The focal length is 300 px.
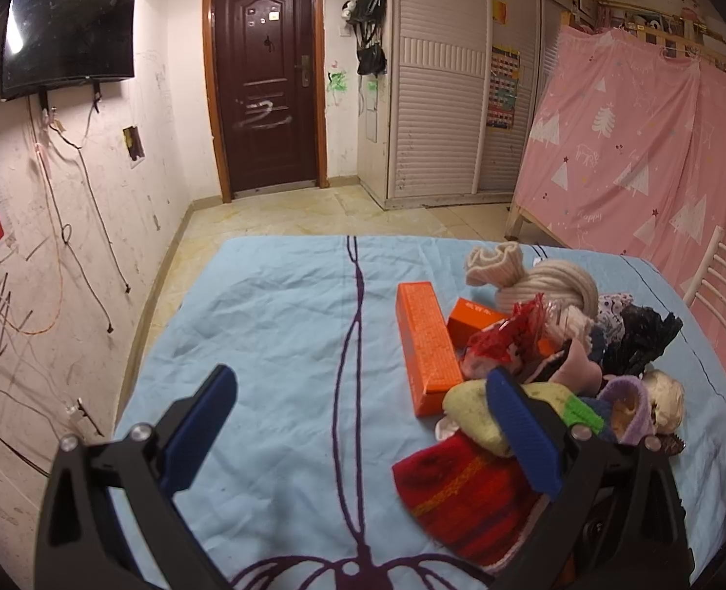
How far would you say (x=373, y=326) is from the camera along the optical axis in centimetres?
20.6

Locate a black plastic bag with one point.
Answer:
(644, 339)

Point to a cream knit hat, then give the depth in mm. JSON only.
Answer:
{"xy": [541, 283], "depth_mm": 165}

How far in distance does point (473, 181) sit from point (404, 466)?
2375mm

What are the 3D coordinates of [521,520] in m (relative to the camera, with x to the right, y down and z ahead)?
(0.065, 0.092, 0.083)

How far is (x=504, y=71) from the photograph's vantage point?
5.218 ft

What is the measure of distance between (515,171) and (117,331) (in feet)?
9.484

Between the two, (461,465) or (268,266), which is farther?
(268,266)

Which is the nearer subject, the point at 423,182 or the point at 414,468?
the point at 414,468

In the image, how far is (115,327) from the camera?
86.2 centimetres

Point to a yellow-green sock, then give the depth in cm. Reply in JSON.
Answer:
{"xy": [473, 409], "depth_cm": 10.9}

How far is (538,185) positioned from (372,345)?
1.743m

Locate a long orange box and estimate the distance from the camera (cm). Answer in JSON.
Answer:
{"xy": [427, 348], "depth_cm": 16.2}

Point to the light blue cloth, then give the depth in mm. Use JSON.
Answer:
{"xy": [278, 346], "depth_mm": 189}

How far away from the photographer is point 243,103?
1.808m

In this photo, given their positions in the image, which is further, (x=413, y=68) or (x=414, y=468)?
(x=413, y=68)

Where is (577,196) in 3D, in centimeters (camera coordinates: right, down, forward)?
(112.2, -50.5, 121.4)

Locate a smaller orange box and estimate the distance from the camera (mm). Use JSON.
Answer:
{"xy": [476, 319], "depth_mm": 182}

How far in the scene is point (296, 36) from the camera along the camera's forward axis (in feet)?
5.164

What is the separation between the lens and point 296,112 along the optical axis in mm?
1984

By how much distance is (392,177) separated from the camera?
192.0 cm

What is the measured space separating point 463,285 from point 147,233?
1.625 meters

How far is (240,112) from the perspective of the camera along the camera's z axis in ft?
6.055
